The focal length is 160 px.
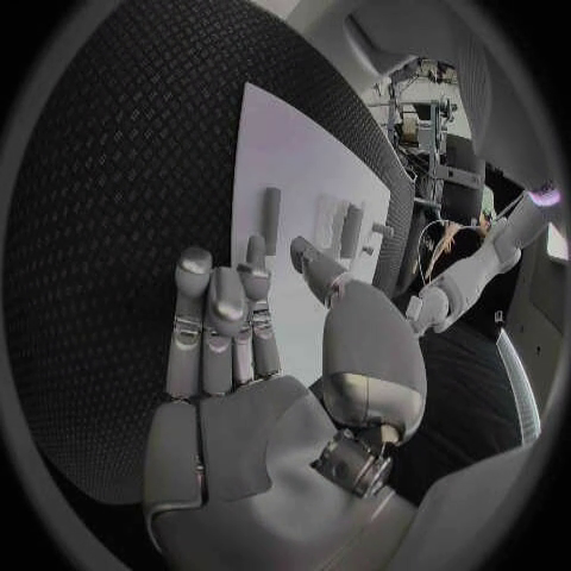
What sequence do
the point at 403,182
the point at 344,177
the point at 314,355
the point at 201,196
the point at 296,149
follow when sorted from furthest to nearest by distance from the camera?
the point at 403,182 → the point at 314,355 → the point at 344,177 → the point at 296,149 → the point at 201,196

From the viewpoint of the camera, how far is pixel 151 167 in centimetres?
8.3

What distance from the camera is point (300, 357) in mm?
268

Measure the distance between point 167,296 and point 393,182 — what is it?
0.50 meters

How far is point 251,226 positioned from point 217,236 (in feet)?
0.11

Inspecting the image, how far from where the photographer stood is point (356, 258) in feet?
0.92

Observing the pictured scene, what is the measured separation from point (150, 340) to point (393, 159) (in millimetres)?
540

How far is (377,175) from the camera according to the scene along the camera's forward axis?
0.27 meters

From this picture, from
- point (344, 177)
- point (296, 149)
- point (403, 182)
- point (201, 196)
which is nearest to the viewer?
point (201, 196)

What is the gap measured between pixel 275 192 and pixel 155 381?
0.20 meters

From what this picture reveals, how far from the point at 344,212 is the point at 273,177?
0.431 ft

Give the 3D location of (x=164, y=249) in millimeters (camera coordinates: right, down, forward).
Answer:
(-95, -23, 108)

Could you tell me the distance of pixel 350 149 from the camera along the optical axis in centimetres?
19.7

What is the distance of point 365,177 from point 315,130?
0.455 feet

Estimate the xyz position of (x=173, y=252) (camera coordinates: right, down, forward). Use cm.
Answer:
(-9.0, -2.1, 11.3)

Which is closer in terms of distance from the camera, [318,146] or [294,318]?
[318,146]

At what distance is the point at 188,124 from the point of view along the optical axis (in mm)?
88

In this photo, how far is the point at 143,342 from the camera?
0.11 metres

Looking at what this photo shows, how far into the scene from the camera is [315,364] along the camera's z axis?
0.32 m

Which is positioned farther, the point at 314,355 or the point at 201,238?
the point at 314,355

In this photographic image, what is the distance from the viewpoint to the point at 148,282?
105 millimetres

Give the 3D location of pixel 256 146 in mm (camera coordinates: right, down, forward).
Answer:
(-23, -99, 123)

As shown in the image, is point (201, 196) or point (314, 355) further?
point (314, 355)
